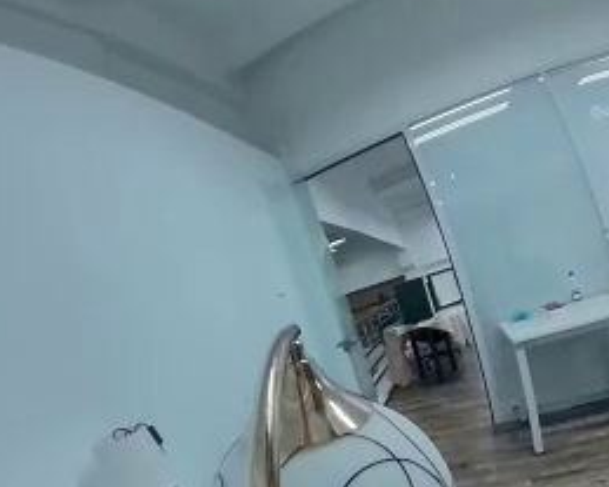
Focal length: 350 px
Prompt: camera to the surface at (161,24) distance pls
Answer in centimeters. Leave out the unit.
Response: 230

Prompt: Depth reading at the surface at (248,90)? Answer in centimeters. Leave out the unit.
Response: 311

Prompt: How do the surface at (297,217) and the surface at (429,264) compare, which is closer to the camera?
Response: surface at (297,217)

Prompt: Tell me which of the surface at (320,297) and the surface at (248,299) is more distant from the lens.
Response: surface at (320,297)

